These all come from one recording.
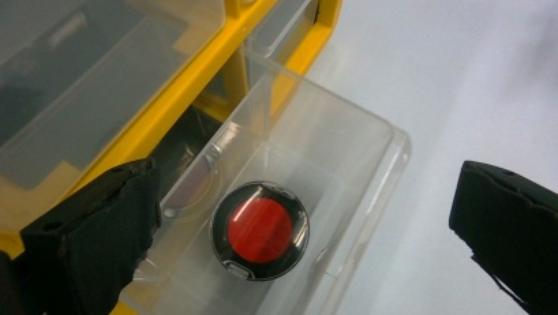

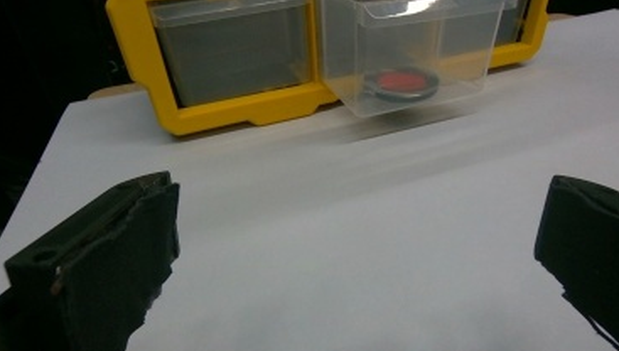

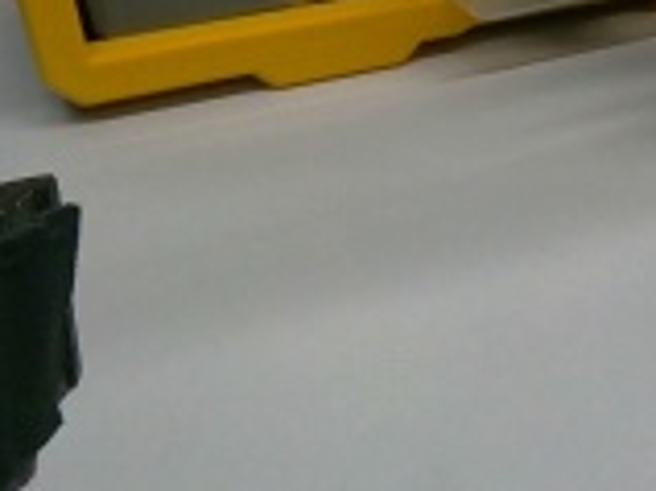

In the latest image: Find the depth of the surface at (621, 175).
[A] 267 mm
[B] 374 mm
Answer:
A
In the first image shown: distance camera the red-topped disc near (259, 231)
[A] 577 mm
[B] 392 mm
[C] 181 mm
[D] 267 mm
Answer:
C
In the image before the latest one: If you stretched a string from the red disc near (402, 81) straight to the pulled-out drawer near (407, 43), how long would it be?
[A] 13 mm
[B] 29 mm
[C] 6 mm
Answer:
B
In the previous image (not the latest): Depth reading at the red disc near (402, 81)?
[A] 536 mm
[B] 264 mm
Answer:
B
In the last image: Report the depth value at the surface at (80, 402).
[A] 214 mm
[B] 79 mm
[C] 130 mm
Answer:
A
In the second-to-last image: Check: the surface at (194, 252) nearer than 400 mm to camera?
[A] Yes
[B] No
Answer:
A
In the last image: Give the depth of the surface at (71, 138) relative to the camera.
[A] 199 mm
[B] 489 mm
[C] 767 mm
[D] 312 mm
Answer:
D
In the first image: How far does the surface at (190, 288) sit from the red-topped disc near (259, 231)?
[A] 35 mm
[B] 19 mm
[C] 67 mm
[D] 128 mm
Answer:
C
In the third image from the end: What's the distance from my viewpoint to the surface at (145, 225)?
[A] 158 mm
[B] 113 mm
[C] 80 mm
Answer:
C
